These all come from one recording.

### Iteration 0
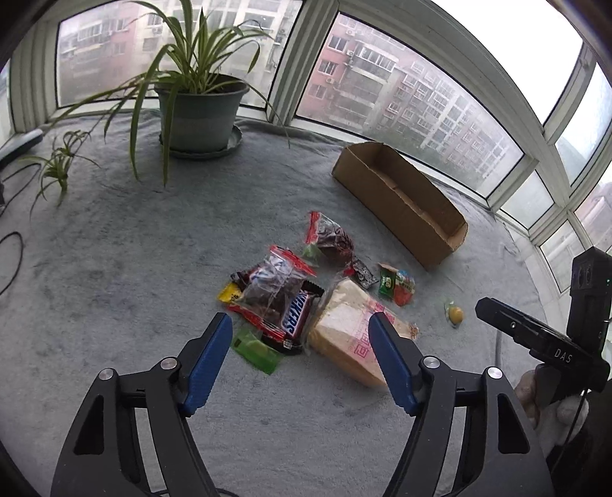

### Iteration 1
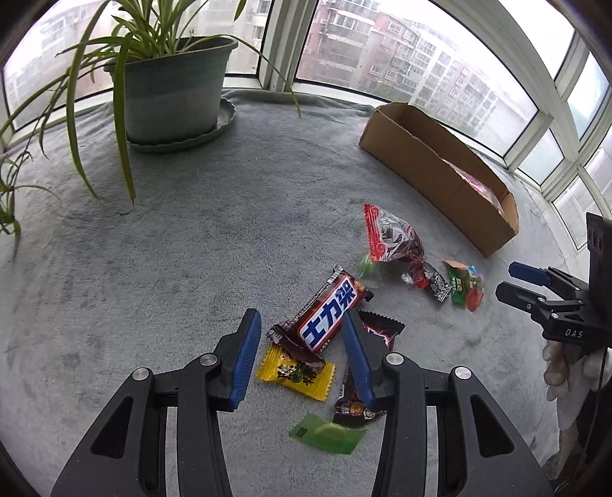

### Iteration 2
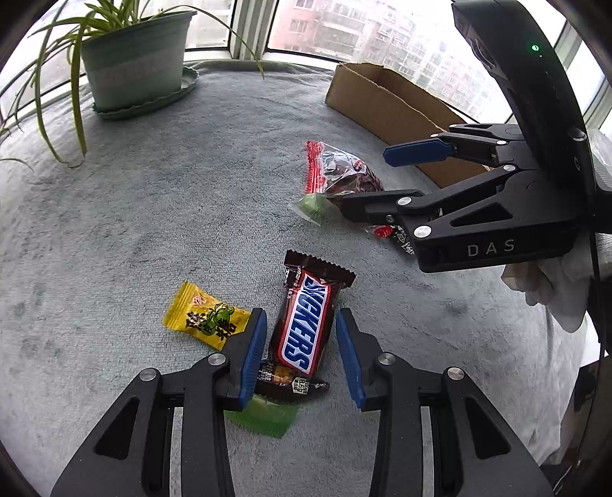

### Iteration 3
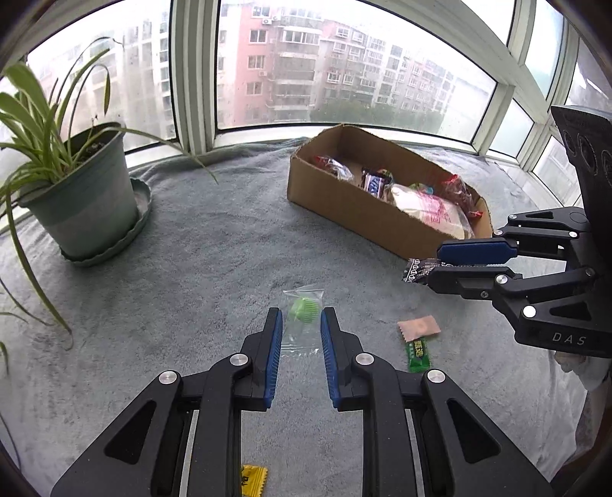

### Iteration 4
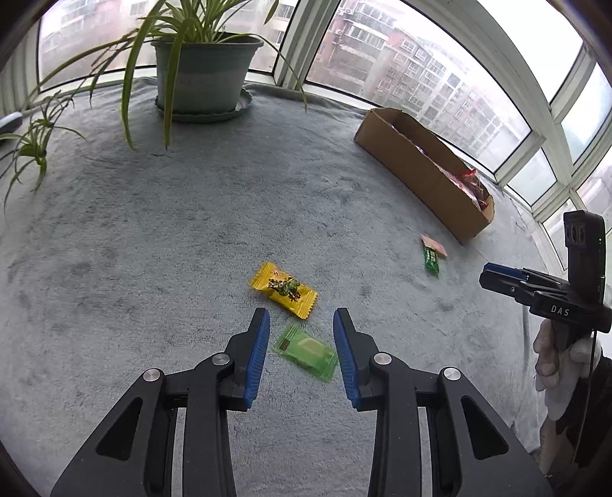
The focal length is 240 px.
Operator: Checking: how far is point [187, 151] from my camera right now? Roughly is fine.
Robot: 0.22 metres.
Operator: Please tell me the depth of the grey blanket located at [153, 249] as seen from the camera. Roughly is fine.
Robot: 0.16 metres.
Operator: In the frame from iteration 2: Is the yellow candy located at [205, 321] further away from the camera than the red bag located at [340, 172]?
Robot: No.
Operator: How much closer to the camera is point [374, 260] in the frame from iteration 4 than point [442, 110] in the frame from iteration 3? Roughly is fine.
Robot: 0.25 metres.
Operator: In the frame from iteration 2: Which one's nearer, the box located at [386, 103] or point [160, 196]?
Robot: Point [160, 196].
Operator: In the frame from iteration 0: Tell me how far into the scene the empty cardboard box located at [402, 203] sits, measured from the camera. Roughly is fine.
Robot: 0.33 metres.
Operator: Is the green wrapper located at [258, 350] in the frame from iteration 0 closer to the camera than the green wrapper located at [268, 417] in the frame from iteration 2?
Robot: No.
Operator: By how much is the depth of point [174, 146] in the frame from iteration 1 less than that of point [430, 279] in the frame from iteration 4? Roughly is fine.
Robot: 0.03 metres.
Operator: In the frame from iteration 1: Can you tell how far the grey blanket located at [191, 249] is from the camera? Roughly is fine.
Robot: 0.17 metres.
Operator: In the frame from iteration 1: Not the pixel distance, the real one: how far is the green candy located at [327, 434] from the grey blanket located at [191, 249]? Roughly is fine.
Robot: 0.16 metres.
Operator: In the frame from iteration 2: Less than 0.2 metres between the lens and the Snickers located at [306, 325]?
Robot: Yes.
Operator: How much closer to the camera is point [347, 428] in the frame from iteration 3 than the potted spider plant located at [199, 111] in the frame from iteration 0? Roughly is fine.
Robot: 0.11 metres.
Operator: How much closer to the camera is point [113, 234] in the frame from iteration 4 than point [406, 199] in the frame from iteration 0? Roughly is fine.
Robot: 0.31 metres.
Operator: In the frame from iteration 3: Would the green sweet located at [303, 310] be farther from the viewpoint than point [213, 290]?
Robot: No.
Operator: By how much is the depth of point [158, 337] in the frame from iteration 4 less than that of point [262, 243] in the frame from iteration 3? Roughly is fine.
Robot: 0.12 metres.
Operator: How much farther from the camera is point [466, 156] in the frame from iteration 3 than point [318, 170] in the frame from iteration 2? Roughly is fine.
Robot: 0.43 metres.
